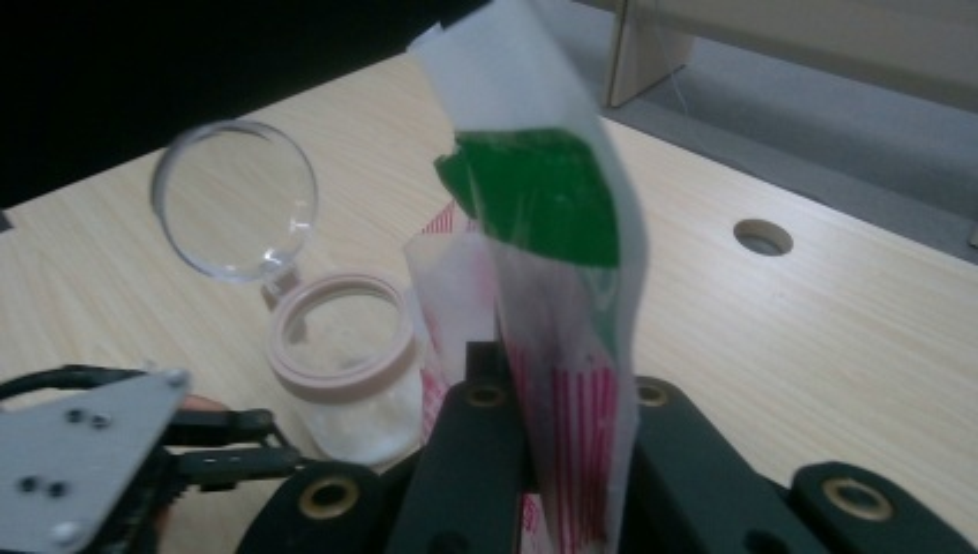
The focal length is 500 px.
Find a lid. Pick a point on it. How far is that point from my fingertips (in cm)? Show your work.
Where the fingertips would meet: pixel (527, 315), depth: about 11.2 cm
Lid: pixel (236, 197), depth: about 25.3 cm
Forward = object depth - fingertip depth = 25.3 - 11.2 = 14.1 cm
Right of the fingertips: about -13.6 cm
Down from the fingertips: about -4.9 cm
Total distance = sqrt(forward^2 + right^2 + down^2) = sqrt(14.1^2 + (-13.6)^2 + (-4.9)^2) = 20.2 cm
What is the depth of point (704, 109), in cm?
167.4
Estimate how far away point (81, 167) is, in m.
0.593
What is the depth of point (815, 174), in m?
1.425
